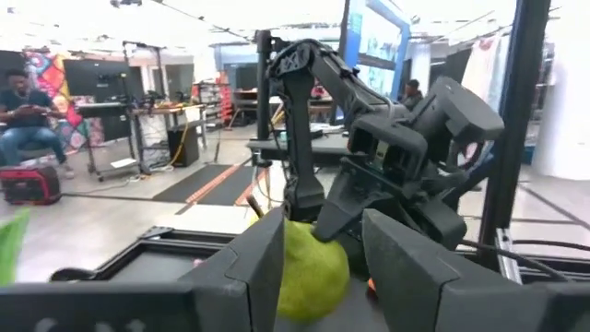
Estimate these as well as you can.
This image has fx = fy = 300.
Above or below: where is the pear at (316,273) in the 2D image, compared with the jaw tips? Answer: below
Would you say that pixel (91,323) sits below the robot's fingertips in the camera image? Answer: yes
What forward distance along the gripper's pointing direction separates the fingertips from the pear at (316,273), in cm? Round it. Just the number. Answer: 8
